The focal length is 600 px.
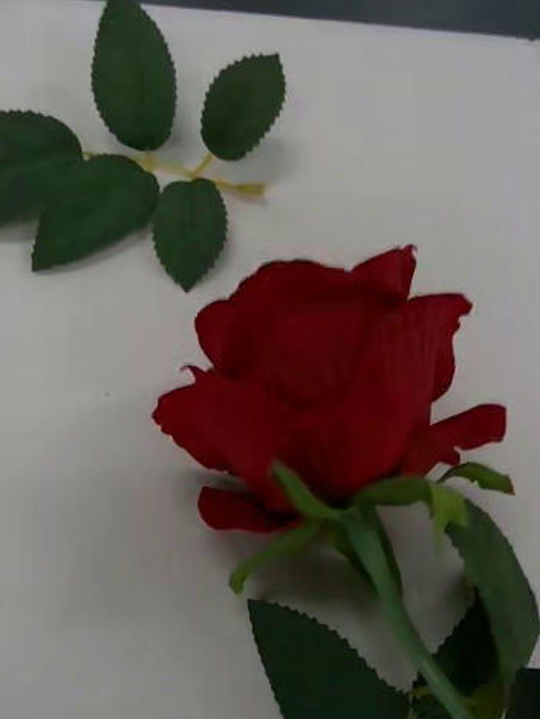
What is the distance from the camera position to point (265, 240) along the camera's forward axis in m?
0.23

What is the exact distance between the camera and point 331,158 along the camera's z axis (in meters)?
0.26

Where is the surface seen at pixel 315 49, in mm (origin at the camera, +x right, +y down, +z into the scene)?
(22, -147, 292)

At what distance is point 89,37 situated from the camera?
274 millimetres

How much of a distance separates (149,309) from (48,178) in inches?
2.51

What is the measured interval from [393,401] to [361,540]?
3.9cm

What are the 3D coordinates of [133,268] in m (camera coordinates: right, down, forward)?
(-0.050, -0.033, 0.221)

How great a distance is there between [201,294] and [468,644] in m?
0.14

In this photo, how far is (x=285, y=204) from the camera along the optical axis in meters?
0.24

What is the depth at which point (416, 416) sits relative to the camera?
0.471ft

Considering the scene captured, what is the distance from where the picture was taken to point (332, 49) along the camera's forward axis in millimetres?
294

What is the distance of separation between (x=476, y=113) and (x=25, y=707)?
0.969 feet

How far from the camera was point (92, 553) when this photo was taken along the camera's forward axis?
0.567 feet

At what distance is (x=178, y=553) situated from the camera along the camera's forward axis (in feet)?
0.58

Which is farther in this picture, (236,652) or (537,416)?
(537,416)

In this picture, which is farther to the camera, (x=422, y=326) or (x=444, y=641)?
(x=444, y=641)

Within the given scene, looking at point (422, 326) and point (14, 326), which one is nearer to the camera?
point (422, 326)

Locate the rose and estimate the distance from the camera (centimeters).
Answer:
(322,384), 13.7 centimeters
